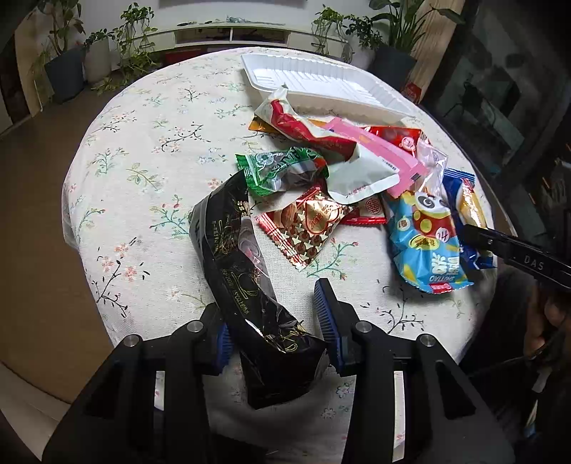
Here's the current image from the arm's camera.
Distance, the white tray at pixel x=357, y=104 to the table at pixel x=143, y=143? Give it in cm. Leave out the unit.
27.1

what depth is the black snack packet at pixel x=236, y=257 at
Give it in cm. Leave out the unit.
9.9

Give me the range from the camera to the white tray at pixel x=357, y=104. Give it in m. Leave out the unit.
0.254

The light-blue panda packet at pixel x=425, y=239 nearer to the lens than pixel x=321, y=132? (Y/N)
Y

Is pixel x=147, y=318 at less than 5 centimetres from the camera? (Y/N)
N

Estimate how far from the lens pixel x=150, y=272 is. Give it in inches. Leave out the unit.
4.8

